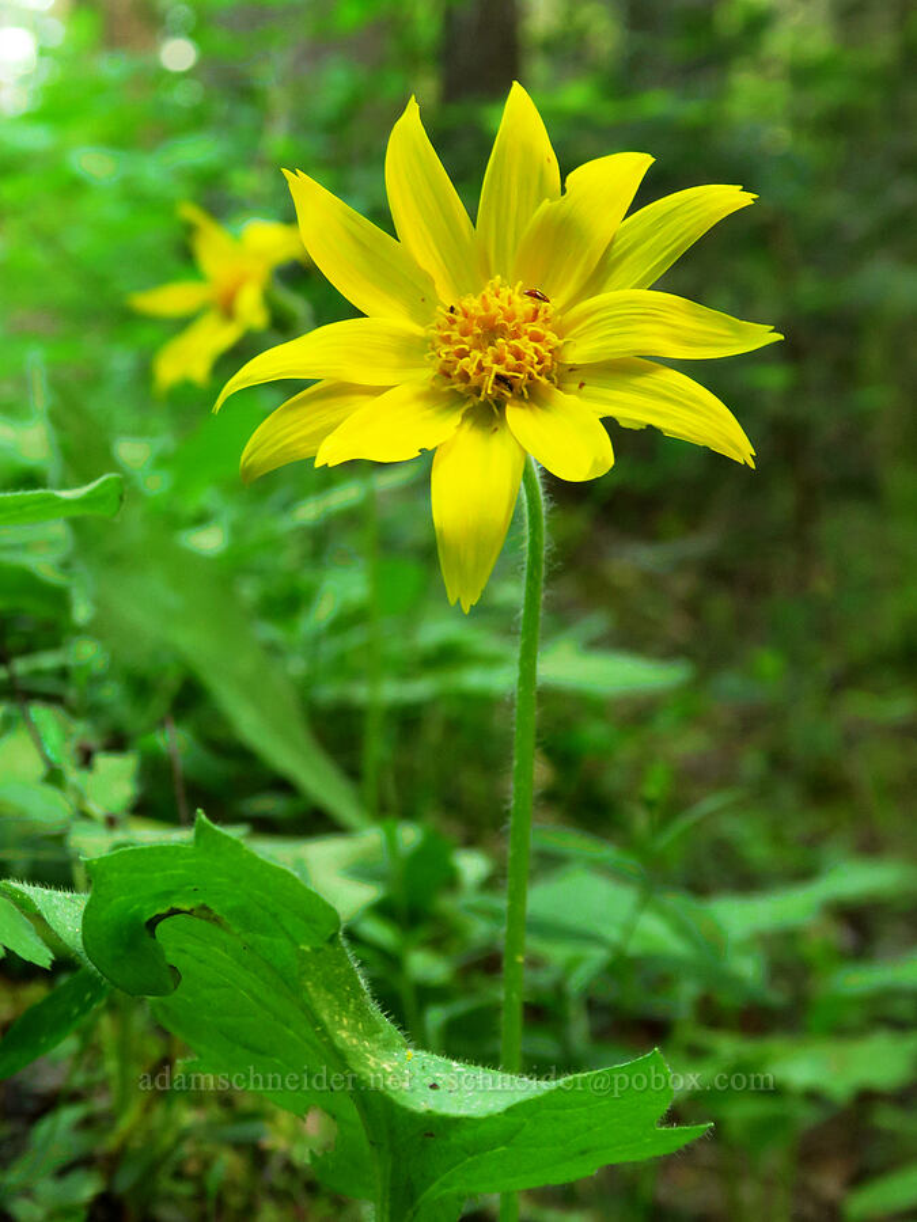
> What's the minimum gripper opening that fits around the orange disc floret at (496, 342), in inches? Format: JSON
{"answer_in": 0.6}
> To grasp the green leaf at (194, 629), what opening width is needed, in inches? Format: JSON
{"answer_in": 0.8}
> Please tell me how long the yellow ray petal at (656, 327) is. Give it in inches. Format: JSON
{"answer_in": 0.9}
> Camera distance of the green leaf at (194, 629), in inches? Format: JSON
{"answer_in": 9.5}
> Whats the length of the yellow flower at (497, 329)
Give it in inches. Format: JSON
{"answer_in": 2.6}
